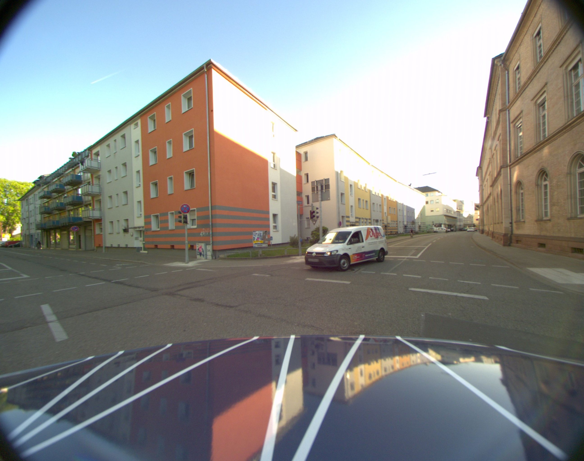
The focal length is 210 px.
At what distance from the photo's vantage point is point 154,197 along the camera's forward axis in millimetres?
17463

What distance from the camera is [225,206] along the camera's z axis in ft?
44.2

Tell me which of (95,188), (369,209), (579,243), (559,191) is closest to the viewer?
(579,243)

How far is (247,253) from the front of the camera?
1458 cm

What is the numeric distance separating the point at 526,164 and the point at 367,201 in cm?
1970

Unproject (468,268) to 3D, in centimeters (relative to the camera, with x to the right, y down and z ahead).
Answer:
(740, 149, 863)

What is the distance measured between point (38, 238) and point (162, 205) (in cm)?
5354

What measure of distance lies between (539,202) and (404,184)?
4060 cm

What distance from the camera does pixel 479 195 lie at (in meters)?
49.0

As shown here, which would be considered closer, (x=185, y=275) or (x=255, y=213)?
(x=185, y=275)

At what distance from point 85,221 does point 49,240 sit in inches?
1030

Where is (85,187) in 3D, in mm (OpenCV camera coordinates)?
(-27456, -5980, 27046)

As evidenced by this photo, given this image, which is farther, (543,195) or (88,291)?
(543,195)

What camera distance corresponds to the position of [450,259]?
11.0 m

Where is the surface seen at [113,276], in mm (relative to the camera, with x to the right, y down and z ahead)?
(-8319, 2011, 9490)

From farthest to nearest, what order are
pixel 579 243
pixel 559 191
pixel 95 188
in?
pixel 95 188 > pixel 559 191 > pixel 579 243

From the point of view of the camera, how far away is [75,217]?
2643 centimetres

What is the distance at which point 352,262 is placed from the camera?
811 cm

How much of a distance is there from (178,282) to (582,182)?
17.2m

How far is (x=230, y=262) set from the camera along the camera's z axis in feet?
40.8

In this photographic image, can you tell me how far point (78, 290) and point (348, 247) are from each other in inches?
378

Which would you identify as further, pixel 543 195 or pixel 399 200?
pixel 399 200

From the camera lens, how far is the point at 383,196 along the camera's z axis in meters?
38.1
